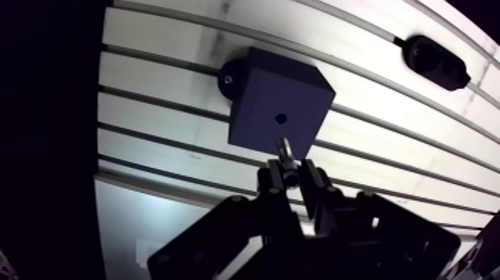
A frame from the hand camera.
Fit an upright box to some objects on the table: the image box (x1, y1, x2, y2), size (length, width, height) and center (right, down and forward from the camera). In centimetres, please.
1. black plastic device: [401, 35, 470, 91], [8.8, 4.3, 3.9], [21.4, -8.7, 26.6] cm

